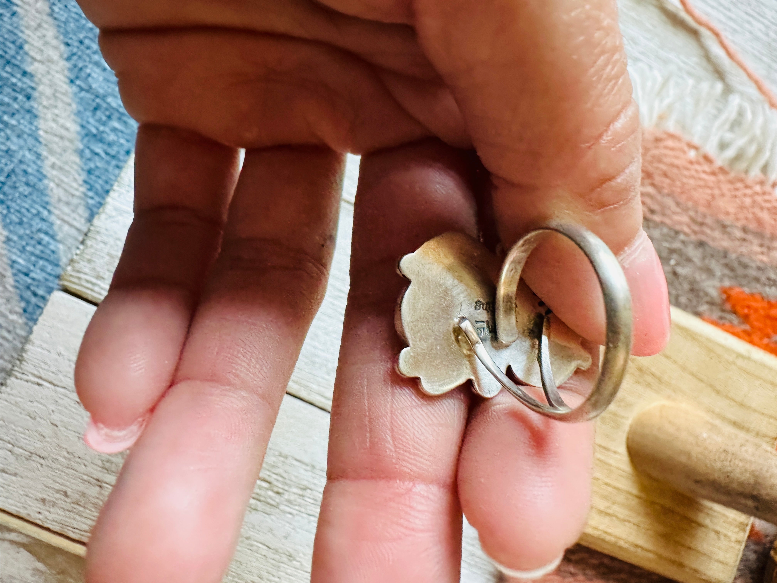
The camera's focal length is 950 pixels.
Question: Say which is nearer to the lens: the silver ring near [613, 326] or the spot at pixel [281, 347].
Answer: silver ring near [613, 326]

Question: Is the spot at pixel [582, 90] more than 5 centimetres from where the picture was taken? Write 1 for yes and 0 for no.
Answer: 1

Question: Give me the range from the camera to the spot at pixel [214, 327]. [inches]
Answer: 4.8

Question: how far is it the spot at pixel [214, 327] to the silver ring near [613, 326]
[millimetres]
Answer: 52

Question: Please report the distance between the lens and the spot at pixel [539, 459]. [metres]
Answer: 0.109

